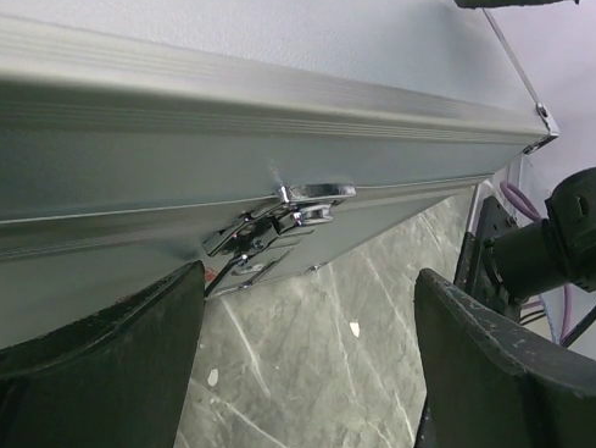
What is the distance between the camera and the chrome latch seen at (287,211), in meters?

Approximately 0.129 m.

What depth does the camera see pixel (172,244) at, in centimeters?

Roughly 13.0 cm.

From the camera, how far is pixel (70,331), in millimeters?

I'd say 94 mm.

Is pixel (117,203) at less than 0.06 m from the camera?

No.

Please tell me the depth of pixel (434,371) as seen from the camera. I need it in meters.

The depth is 0.119 m.

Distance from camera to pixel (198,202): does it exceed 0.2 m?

No.

